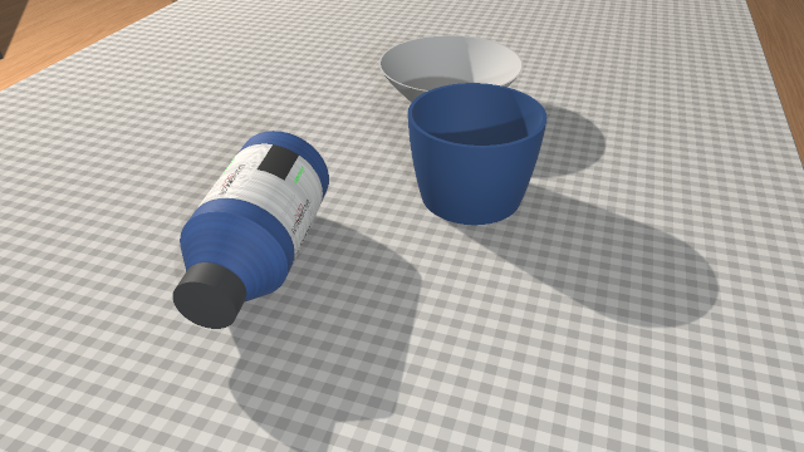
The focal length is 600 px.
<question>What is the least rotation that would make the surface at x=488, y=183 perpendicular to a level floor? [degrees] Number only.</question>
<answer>7</answer>
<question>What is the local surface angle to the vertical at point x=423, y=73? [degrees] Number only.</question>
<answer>42</answer>
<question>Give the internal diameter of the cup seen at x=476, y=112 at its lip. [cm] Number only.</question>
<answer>7.6</answer>
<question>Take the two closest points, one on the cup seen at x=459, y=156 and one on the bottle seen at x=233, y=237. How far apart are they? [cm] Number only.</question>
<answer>5.1</answer>
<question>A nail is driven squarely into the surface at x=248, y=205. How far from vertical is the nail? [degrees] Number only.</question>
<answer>19</answer>
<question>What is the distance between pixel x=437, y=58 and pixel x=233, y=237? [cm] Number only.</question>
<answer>28.5</answer>
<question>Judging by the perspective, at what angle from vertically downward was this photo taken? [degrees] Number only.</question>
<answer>52</answer>
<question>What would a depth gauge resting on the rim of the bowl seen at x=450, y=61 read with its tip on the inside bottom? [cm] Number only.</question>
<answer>3.6</answer>
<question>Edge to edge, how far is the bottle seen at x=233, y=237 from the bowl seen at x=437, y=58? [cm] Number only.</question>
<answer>10.5</answer>
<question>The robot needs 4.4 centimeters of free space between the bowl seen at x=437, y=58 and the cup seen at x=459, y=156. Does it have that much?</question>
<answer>no</answer>
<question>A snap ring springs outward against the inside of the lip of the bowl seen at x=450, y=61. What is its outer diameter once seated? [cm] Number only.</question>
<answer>10.7</answer>
